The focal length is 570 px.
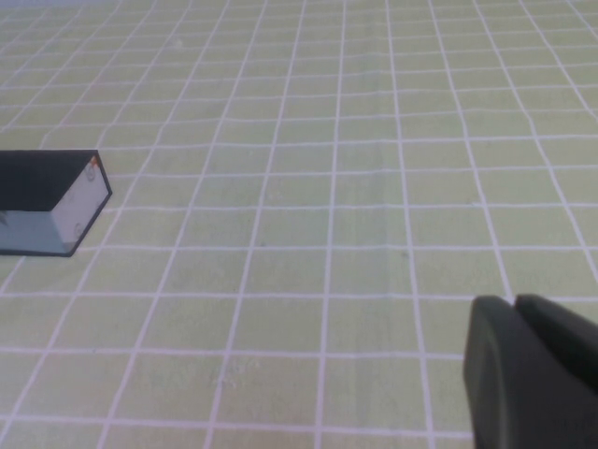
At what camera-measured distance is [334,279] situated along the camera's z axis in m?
0.33

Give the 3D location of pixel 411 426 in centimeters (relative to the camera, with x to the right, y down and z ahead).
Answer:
(5.2, 8.6, 25.8)

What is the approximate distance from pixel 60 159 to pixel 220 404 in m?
0.21

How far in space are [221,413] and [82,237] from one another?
17.8 cm

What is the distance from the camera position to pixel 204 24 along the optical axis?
0.68 metres

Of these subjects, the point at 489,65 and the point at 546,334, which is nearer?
the point at 546,334

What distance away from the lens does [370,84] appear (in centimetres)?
52.3

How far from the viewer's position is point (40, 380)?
0.30 meters

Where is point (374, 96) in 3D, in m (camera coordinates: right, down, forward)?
(0.068, -0.124, 0.505)

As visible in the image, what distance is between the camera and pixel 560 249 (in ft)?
1.10

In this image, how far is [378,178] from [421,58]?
0.673 feet

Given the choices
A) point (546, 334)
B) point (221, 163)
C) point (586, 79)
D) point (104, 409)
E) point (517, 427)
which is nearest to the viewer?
point (517, 427)

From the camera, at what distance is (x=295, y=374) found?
0.28 meters

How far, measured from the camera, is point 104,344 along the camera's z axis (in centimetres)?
31.1

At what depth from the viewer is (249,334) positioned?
1.007 feet

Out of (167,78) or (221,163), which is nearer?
(221,163)

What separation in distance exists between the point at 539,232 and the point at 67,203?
29.5 centimetres

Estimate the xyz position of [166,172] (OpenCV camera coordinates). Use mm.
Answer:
(-101, -50, 440)

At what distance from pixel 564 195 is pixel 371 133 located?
15.3 centimetres

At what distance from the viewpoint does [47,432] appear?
0.892 ft

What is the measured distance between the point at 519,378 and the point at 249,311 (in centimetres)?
24.3

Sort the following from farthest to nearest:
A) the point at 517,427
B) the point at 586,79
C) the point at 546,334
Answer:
the point at 586,79 > the point at 546,334 > the point at 517,427

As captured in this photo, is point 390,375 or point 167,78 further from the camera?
point 167,78
